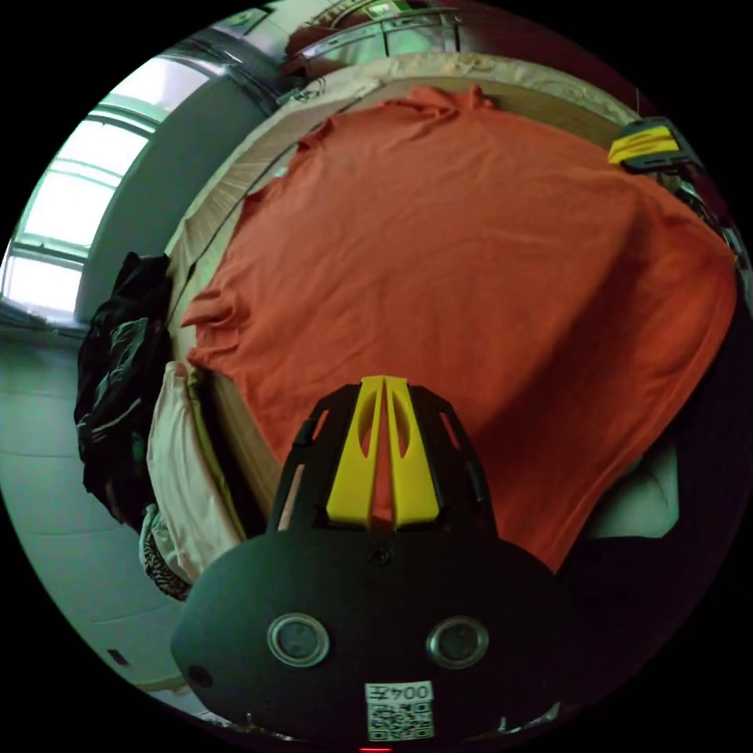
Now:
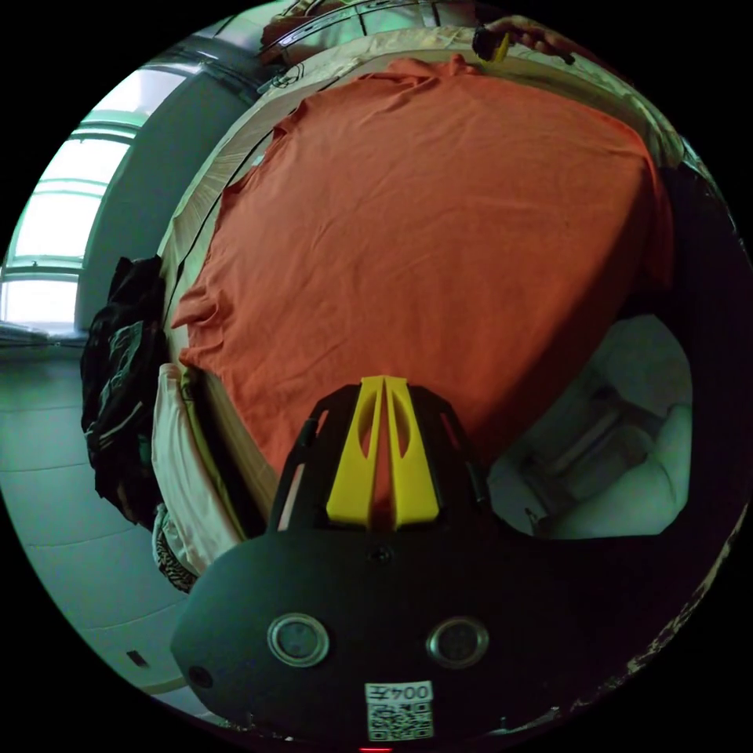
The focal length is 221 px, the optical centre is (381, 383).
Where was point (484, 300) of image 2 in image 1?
[496, 320]
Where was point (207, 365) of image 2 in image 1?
[218, 365]
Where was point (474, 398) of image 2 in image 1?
[486, 406]
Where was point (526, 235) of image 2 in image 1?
[533, 266]
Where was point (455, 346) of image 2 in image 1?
[470, 359]
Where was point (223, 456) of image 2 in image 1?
[227, 457]
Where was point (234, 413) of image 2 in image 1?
[243, 415]
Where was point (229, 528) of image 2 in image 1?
[230, 529]
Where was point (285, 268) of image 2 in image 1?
[308, 279]
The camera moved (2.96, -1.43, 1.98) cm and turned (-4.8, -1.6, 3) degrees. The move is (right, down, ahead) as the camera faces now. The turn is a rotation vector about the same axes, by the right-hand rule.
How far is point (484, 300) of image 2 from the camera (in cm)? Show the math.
Match in image 1: (496, 320)
Lens distortion: too large to triangulate
Depth by eye ≈ 18.4 cm
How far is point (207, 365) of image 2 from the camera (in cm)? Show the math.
Match in image 1: (218, 365)
Lens distortion: too large to triangulate
Depth by eye ≈ 36.8 cm
